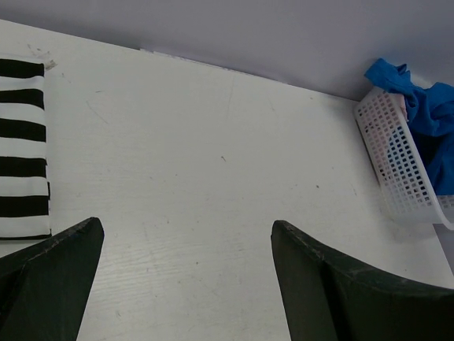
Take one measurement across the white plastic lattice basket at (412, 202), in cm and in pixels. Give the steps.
Real size: about 28.9 cm
Edges: (363, 100), (432, 223)
Size in the image = sqrt((432 - 363)^2 + (223 - 100)^2) = 141 px
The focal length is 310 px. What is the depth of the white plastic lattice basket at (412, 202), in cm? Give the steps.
Distance from the camera = focal length * real size / size in the image = 310 * 28.9 / 141 = 63.5 cm
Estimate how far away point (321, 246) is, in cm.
10.7
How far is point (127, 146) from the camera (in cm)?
39.3
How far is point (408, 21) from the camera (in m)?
0.527
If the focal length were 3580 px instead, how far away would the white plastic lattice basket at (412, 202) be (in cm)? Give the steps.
Distance from the camera = focal length * real size / size in the image = 3580 * 28.9 / 141 = 733.8 cm
